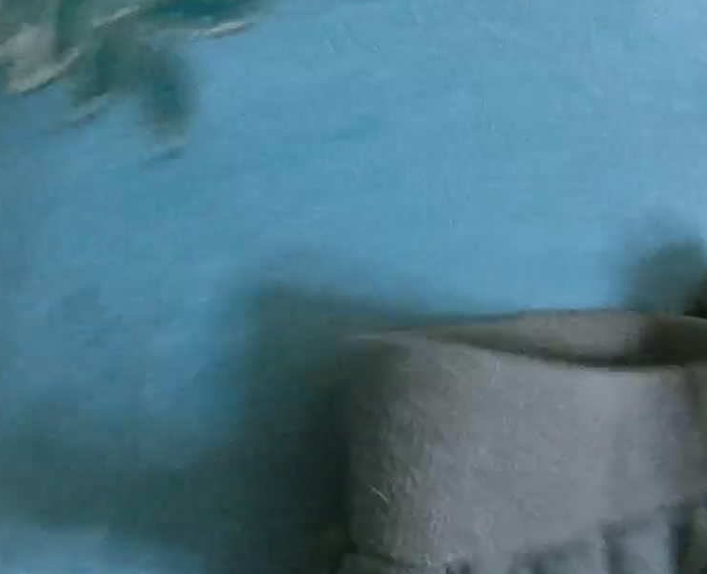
**Question:** So is the blue sheet @ x=242, y=175 further from the camera than 8cm, would you say?
**Answer:** yes

**Question:** Estimate the distance from the camera to pixel x=117, y=348.
**Answer:** ~10.8cm

**Question:** Between pixel x=64, y=390 and pixel x=700, y=75, what's closest to the camera?
**Answer:** pixel x=64, y=390

**Question:** Please report the distance between the lens and pixel x=405, y=256.
**Answer:** ~12.8cm

**Question:** Estimate the camera's range to pixel x=493, y=152.
**Answer:** ~13.4cm

**Question:** the depth at pixel x=200, y=326?
**Answer:** ~11.4cm

